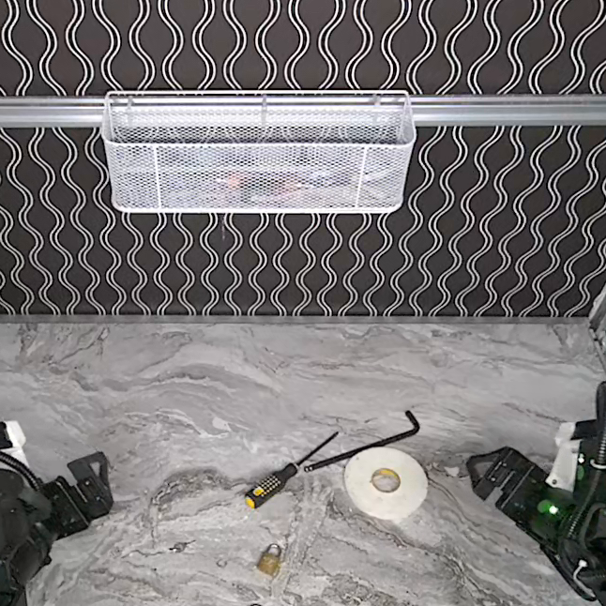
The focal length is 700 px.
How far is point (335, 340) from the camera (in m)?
1.200
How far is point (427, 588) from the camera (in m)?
0.919
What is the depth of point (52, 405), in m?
1.110
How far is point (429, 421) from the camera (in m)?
1.095
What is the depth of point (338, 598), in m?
0.913
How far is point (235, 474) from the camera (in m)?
1.027
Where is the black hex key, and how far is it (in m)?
(409, 416), 1.096 m
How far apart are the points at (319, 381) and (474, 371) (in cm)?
26.0
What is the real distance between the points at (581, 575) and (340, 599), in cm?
34.7
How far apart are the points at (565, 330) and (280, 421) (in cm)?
53.8
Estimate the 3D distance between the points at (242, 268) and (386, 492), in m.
0.449
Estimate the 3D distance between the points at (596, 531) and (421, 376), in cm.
51.9
